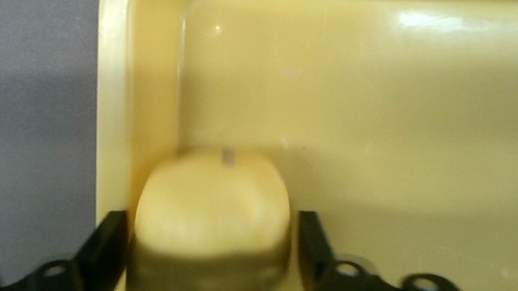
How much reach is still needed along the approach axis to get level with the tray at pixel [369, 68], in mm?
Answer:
13mm.
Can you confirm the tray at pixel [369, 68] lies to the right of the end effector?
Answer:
Yes.
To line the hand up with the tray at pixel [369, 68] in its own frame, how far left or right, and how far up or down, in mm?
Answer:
Right: 66mm, up: 72mm.
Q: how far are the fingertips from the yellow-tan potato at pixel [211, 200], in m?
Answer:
0.033m.
